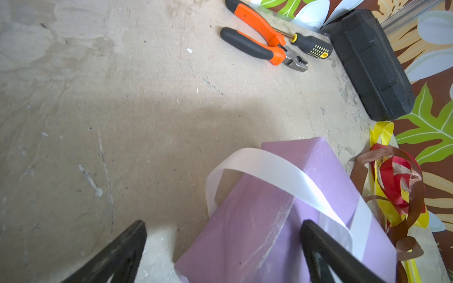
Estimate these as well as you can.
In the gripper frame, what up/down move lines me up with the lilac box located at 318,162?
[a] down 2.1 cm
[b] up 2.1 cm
b
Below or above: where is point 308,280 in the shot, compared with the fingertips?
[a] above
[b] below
b
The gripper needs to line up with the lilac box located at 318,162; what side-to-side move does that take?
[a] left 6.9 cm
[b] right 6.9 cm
b
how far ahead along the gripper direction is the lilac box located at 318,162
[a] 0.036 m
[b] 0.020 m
a
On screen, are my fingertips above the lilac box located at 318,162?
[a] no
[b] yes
a
